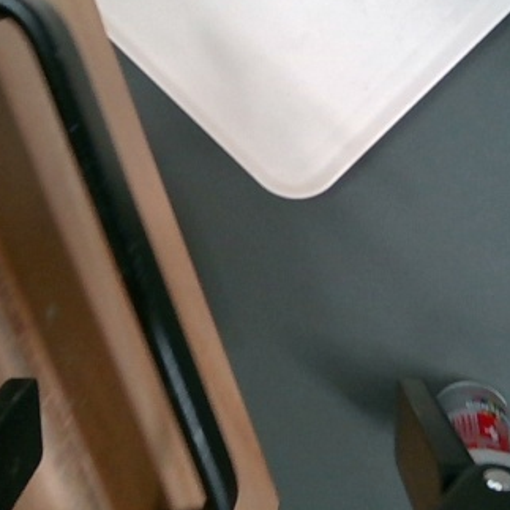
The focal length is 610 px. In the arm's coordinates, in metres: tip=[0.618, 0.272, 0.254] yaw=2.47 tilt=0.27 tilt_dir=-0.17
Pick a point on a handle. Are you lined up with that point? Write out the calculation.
Handle: at (117, 247)
Where the gripper would land: (329, 160)
Gap right in the image ~ -0.024 m
Gap up in the image ~ 0.036 m, after correcting for the viewing angle (in raw pixels, the point is below the landing spot)
Image right, in the arm's axes = (cos(yaw), sin(yaw)) = (cos(2.47), sin(2.47)) = (-0.783, 0.622)
Image up, in the arm's axes = (-sin(yaw), cos(yaw)) = (-0.622, -0.783)
Move = gap right * image right + gap up * image up = -0.024 * (-0.783, 0.622) + 0.036 * (-0.622, -0.783) = (-0.004, -0.043) m
New position = tip + move = (0.618, 0.272) + (-0.004, -0.043) = (0.614, 0.229) m
Length of the move = sqrt((-0.004)**2 + (-0.043)**2) = 0.043 m
Lined up (within 0.02 m)? 0.043 >= 0.02, so no
